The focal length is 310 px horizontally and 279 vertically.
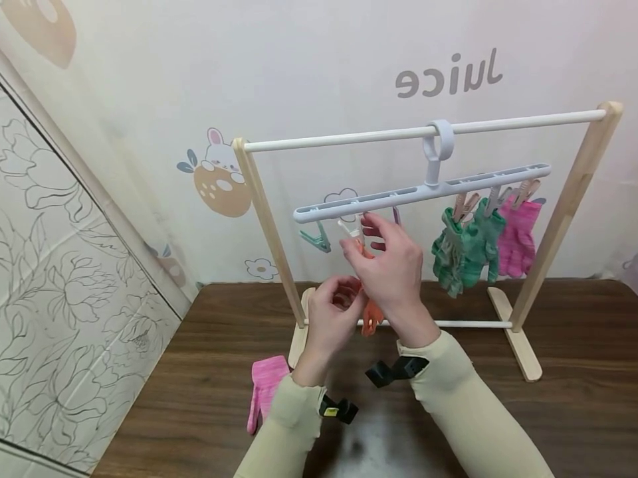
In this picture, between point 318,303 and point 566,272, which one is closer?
point 318,303

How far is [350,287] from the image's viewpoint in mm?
461

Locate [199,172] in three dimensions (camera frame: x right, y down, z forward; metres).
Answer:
(-0.237, -0.147, 0.622)

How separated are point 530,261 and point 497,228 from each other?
0.110 m

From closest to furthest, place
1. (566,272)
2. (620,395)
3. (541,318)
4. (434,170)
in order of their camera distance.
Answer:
(434,170) < (620,395) < (541,318) < (566,272)

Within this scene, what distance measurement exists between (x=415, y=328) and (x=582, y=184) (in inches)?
11.22

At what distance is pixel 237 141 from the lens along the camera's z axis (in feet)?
1.313

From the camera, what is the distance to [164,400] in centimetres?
59.7

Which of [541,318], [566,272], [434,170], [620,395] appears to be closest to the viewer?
[434,170]

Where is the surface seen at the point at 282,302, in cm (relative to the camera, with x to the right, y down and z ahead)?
(-8.9, 17.5, 77.2)

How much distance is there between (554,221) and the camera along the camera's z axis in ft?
1.394

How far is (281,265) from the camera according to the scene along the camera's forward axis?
21.49 inches

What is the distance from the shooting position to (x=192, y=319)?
2.475ft

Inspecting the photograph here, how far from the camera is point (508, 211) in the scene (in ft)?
1.630

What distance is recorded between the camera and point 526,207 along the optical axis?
47.4 centimetres

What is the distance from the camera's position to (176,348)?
27.41 inches

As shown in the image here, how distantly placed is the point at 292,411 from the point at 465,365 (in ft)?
0.715

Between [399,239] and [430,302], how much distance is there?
1.232 ft

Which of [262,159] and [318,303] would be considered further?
[262,159]

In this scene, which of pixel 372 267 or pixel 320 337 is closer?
pixel 372 267

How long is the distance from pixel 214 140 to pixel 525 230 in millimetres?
545

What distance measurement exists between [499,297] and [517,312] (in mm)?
88

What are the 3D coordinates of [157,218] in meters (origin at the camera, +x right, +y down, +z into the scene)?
(-0.347, -0.048, 0.679)
